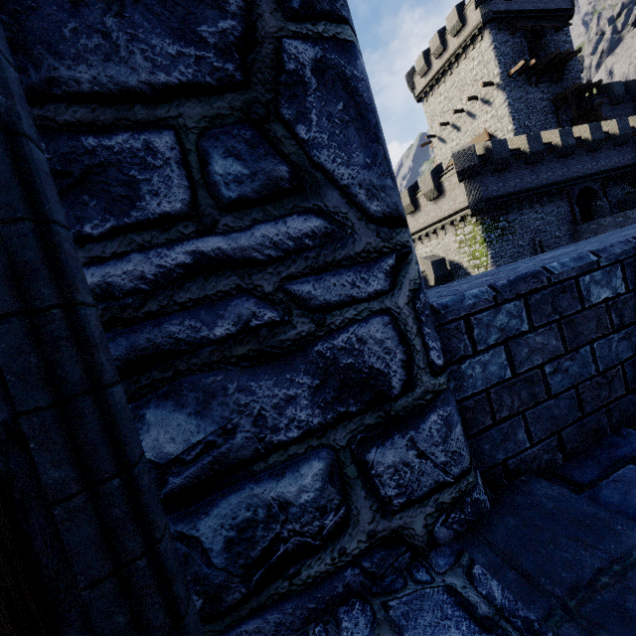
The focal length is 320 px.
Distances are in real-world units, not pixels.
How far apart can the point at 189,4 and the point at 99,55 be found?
1.19ft

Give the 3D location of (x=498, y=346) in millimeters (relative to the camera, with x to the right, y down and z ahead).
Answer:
(902, 142, 1590)

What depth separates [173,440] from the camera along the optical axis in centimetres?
106

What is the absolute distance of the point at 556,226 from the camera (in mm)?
22844

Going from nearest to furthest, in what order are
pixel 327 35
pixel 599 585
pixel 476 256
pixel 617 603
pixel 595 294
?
1. pixel 617 603
2. pixel 599 585
3. pixel 327 35
4. pixel 595 294
5. pixel 476 256

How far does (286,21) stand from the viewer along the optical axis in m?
1.21

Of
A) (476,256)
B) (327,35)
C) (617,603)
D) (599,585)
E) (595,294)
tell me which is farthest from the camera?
(476,256)

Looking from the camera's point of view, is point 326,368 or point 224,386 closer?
point 224,386

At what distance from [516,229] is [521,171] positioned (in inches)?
150

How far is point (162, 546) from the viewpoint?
28.0 inches

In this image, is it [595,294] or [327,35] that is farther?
[595,294]

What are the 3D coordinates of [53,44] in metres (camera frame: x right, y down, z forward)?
(-0.83, -0.86, 1.00)

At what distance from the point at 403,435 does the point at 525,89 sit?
38.7 m

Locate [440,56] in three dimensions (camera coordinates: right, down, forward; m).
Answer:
(12.39, -26.43, 32.09)

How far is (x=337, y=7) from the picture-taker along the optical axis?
1.29 m

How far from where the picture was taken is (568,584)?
106 centimetres

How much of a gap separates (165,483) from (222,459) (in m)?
0.19

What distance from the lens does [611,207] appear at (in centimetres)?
2447

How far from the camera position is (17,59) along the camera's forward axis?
0.97m

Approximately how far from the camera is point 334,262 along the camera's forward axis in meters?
1.24

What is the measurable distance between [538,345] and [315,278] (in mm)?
1277

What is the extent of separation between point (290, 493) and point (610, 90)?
138 ft

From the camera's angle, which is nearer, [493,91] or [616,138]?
[616,138]
